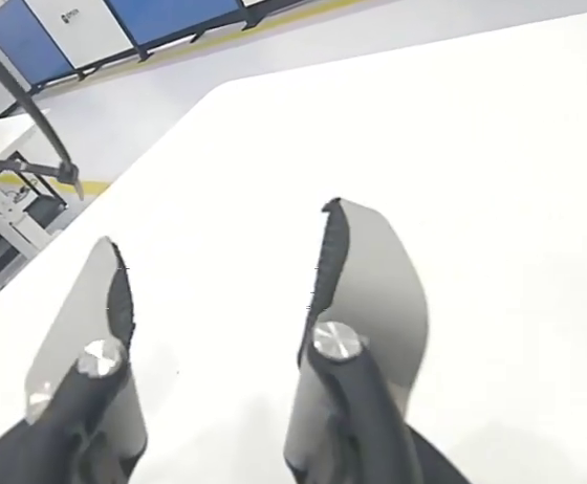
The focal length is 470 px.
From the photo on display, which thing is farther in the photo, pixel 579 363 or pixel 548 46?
pixel 548 46

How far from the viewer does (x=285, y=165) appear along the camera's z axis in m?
0.439

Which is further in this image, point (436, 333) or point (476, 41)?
point (476, 41)

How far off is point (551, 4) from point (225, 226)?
1.810 m

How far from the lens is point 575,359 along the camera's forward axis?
8.49 inches

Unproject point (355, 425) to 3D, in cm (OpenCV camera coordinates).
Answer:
(0.9, 2.9, 7.4)

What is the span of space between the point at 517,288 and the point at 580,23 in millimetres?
258

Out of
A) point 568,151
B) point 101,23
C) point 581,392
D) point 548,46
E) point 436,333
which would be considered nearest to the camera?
point 581,392

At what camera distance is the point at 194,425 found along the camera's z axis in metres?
0.282

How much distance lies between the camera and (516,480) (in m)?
0.194

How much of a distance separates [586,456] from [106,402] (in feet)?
0.624

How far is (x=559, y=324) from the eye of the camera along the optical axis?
9.04 inches

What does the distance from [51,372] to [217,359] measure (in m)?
0.236

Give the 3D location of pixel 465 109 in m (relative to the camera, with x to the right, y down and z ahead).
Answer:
(0.131, -0.104, 0.376)

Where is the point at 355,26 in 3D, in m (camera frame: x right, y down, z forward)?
(0.294, -1.076, 2.352)

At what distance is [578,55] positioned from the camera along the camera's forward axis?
14.14 inches

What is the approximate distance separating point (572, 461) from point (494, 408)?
33mm

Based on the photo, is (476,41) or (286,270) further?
(476,41)

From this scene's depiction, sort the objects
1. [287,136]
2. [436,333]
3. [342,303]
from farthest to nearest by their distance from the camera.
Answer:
[287,136] > [436,333] > [342,303]

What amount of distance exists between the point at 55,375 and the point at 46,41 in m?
5.089

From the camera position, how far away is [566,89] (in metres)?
0.338

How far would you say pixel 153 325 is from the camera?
364mm

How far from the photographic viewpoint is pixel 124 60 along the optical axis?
4112 millimetres
